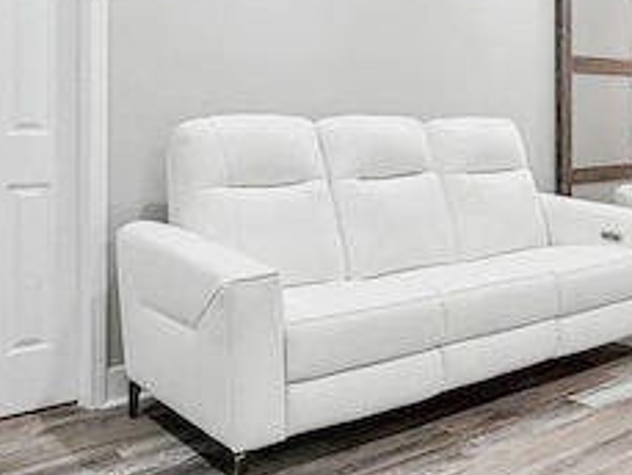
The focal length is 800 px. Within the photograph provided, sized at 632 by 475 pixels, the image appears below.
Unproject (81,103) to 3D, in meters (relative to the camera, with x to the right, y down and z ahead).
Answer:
(-0.84, -0.51, 3.11)

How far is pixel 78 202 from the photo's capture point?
3.18 metres

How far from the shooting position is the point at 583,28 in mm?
4506

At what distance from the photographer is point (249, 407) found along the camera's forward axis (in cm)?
240

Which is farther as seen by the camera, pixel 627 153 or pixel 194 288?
pixel 627 153

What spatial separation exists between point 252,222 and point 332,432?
792mm

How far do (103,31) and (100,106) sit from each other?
0.27 m

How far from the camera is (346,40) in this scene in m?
3.64

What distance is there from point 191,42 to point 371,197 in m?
0.95

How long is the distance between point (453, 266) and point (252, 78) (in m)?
1.16

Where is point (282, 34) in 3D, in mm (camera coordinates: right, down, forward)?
(-133, -887, 3462)

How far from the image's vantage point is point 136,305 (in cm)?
293

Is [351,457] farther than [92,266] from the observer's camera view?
No

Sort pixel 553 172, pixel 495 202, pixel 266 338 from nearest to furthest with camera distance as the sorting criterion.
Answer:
pixel 266 338 < pixel 495 202 < pixel 553 172

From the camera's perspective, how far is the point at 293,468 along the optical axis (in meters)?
2.63

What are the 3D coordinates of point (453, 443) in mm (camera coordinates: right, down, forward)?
(472, 670, 2716)

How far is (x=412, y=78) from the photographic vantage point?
390cm

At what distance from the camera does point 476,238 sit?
3509 mm

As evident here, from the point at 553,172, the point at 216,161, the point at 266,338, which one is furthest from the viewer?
the point at 553,172

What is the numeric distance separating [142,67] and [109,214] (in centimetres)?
56

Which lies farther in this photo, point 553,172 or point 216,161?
point 553,172

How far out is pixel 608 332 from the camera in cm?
322

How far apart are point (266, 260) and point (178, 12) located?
1.05 meters
